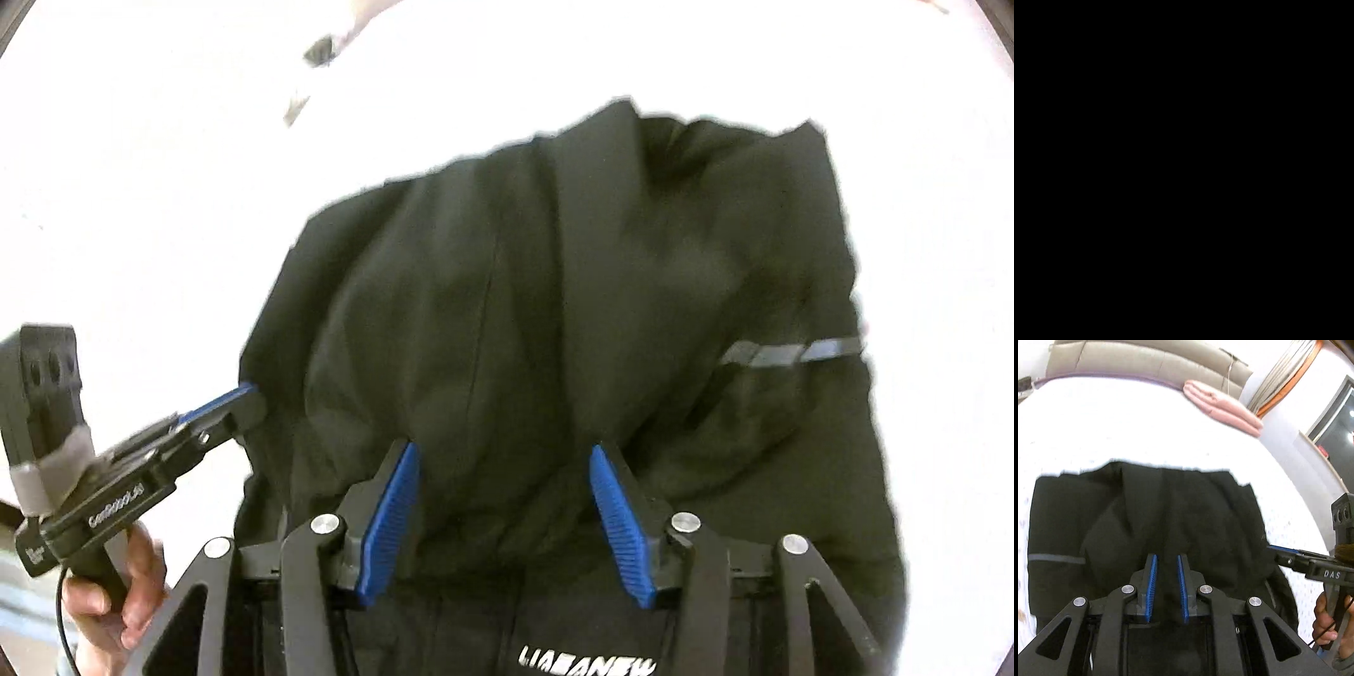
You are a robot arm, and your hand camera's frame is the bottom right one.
Operator: How far from the camera would you say the folded pink blanket at (x=1223, y=409) is? Report lengths in inches. Answer in JSON.
Robot: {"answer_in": 35}
Operator: How far from the camera would you say point (x=1050, y=496) is? Report lengths in inches. Answer in JSON.
Robot: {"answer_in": 7}
Operator: How far from the camera would you say the white patterned bed at (x=1120, y=425) is? Report lengths in inches. Answer in JSON.
Robot: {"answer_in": 17}
Operator: How far from the camera would you say the black jacket at (x=1171, y=508) is? Report lengths in inches. Answer in JSON.
Robot: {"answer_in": 8}
Operator: How far from the camera would you say point (x=1219, y=383) is? Report lengths in inches. Answer in JSON.
Robot: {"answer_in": 45}
Operator: How far from the camera would you say point (x=1062, y=406) is? Report lengths in inches. Answer in JSON.
Robot: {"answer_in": 15}
Operator: How far is point (x=1219, y=383) located from the black jacket at (x=1171, y=508)? Report lengths in inches. Answer in JSON.
Robot: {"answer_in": 61}
Operator: Compute the depth of point (x=1275, y=466) in camera coordinates. Report lengths in inches. Answer in JSON.
Robot: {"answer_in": 37}
